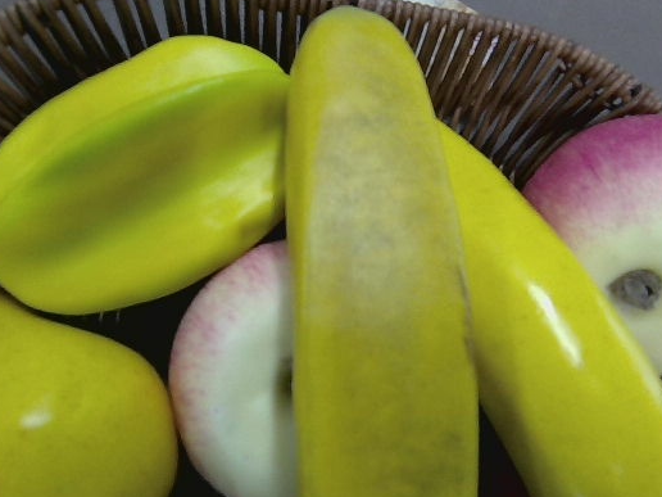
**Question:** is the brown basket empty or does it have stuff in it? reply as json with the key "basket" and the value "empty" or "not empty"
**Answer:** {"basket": "not empty"}

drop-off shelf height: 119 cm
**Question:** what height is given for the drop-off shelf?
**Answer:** the drop-off shelf height is given as 119 cm.

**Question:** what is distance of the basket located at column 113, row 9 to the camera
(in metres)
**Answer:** Approx. 0.187 meters.

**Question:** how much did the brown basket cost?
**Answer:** i can't tell the price of the basket from a photo.

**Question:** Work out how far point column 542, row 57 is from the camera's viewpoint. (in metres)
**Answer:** Approx. 0.209 meters.

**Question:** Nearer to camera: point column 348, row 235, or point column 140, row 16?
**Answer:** Point column 348, row 235.

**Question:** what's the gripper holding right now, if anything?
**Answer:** nothing that i can see

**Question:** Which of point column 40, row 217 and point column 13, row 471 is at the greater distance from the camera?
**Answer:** Point column 40, row 217.

